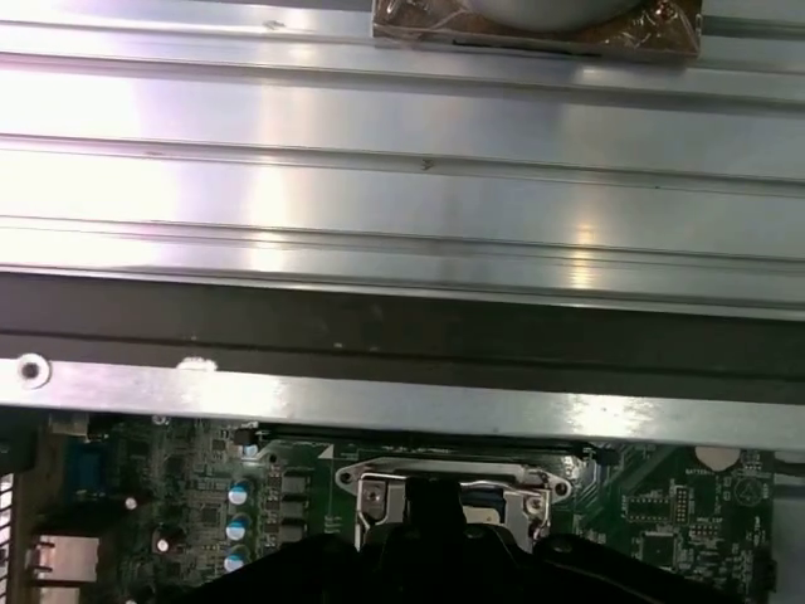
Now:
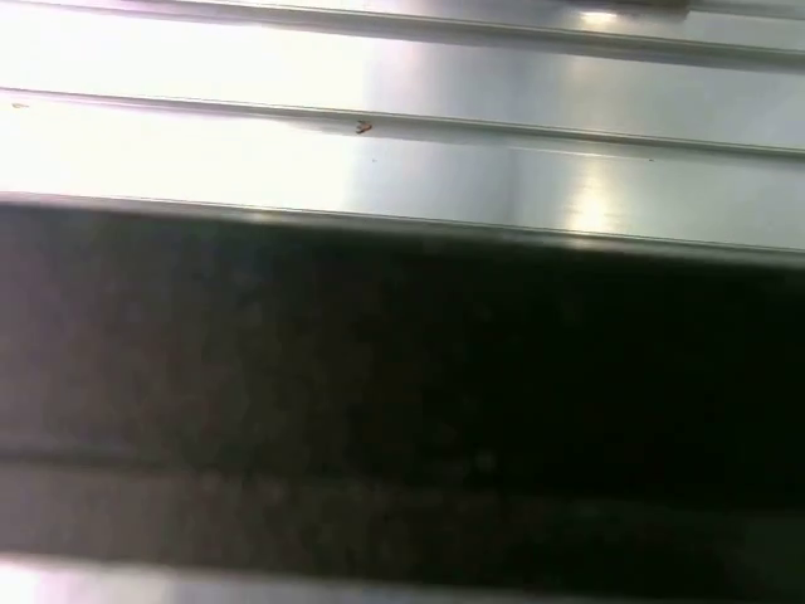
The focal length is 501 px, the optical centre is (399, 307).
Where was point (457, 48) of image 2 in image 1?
[495, 101]
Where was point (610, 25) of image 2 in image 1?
[617, 80]
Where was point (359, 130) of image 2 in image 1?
[424, 167]
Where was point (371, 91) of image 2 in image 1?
[429, 137]
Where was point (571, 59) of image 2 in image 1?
[586, 109]
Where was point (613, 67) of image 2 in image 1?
[619, 114]
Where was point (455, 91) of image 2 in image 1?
[495, 136]
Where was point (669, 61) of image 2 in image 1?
[664, 107]
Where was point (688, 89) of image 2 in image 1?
[679, 130]
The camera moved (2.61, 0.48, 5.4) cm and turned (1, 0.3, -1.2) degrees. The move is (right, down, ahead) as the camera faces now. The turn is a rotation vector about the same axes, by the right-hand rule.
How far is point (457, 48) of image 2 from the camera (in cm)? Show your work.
In image 1: (495, 101)
Lens distortion: small
With the camera's turn undone = (495, 101) rotated by (-1, -0.3, 1.2) degrees = (496, 113)
Disparity in y = 113 - 48 = 65 px
Pixels from centre = 113 - 307 = -194 px
Depth = (focal length × move down - pixels from centre × move ahead) / disparity = (501 × 0.48 - (-194) × 5.4) / 65 = (240.48 - (-1047.6)) / 65 = 1288.08 / 65 = 19.8 cm
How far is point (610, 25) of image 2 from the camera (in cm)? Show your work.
In image 1: (617, 80)
Lens distortion: small
With the camera's turn undone = (617, 80) rotated by (-1, -0.3, 1.2) degrees = (617, 95)
Disparity in y = 95 - 25 = 70 px
Pixels from centre = 95 - 307 = -212 px
Depth = (focal length × move down - pixels from centre × move ahead) / disparity = (501 × 0.48 - (-212) × 5.4) / 70 = (240.48 - (-1144.8)) / 70 = 1385.28 / 70 = 19.8 cm
